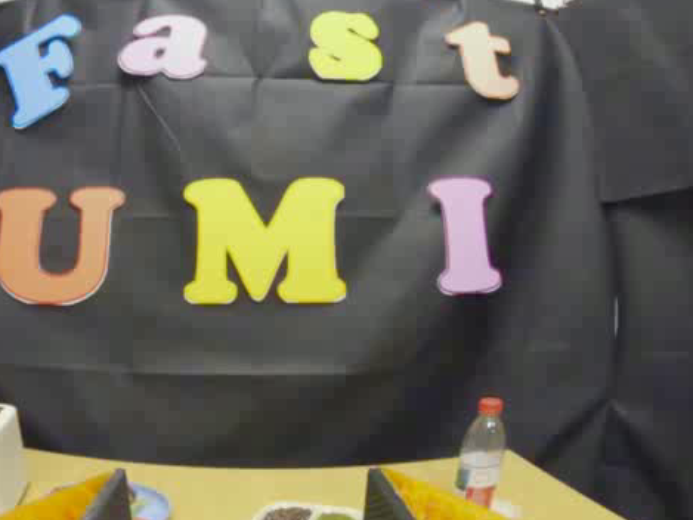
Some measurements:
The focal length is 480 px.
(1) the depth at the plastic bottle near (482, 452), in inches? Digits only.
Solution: 22.5
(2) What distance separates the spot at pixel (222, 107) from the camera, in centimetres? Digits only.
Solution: 107.9
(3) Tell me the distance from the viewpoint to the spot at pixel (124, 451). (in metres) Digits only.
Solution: 0.907
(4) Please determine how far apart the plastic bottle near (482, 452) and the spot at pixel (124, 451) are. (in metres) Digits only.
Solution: 0.781
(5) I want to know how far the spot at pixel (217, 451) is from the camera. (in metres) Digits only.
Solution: 0.950
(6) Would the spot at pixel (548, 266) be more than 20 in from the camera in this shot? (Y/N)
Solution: Y.
